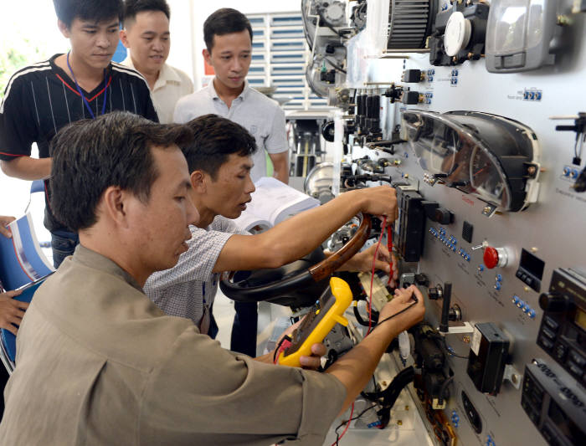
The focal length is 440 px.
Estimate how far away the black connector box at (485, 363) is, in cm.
100.2
